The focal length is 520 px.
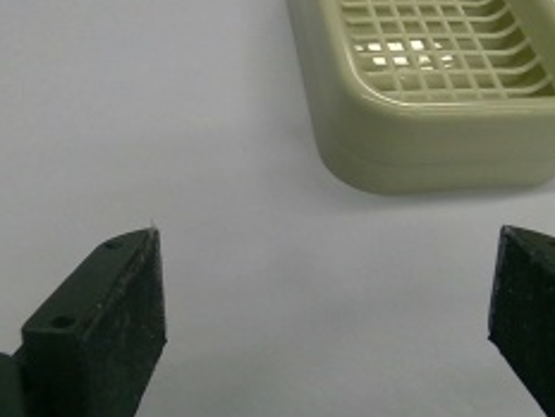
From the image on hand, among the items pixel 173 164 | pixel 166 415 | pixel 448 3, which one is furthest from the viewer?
pixel 448 3

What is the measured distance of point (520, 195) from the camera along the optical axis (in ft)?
0.561

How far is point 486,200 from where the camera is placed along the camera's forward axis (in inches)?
6.67

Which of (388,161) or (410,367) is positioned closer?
(410,367)

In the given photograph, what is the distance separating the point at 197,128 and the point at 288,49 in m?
0.054

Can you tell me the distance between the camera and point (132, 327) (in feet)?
0.270

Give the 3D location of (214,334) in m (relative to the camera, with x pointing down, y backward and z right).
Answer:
(0.034, -0.139, -0.017)

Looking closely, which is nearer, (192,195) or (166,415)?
(166,415)

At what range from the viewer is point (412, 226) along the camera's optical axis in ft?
0.532

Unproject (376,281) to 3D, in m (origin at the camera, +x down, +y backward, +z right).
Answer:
(0.021, -0.150, 0.029)

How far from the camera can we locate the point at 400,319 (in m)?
0.144

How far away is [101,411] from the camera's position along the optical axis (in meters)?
0.070

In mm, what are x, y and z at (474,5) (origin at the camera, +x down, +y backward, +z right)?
(-78, -204, 76)

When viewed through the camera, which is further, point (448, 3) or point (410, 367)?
point (448, 3)

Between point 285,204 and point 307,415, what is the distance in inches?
2.55

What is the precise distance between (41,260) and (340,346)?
0.089m

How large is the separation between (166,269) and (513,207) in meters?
0.112

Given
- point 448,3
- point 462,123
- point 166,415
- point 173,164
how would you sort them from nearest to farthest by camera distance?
point 166,415 < point 462,123 < point 173,164 < point 448,3

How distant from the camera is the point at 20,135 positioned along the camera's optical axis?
0.577ft

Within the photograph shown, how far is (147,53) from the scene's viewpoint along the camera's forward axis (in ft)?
0.663

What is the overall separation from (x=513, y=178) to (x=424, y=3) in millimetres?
79

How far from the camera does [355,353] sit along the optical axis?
138 mm

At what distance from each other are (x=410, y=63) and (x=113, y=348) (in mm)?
146
